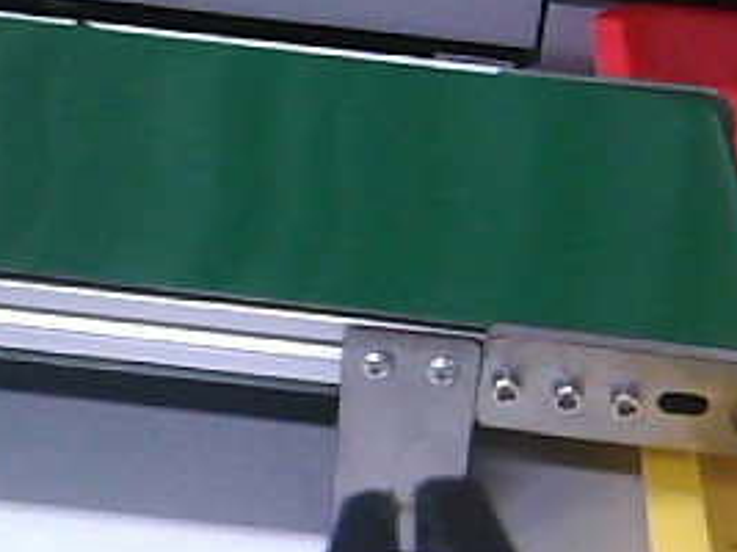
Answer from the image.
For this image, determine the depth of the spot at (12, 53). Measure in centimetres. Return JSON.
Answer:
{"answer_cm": 43.4}
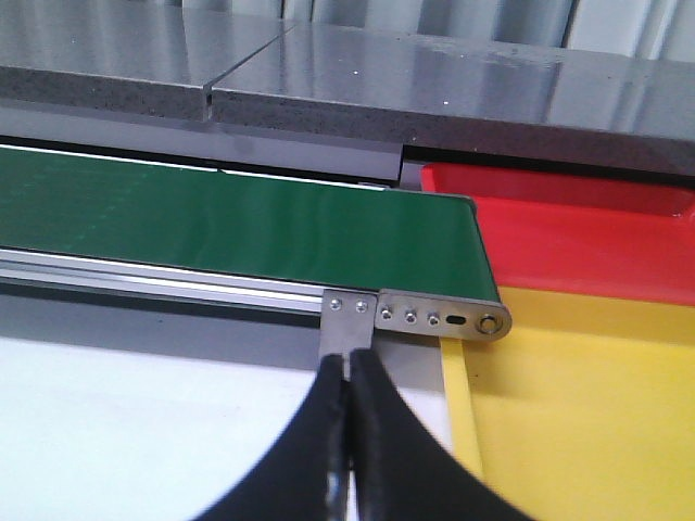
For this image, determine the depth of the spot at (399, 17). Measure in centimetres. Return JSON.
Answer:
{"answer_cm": 114.6}
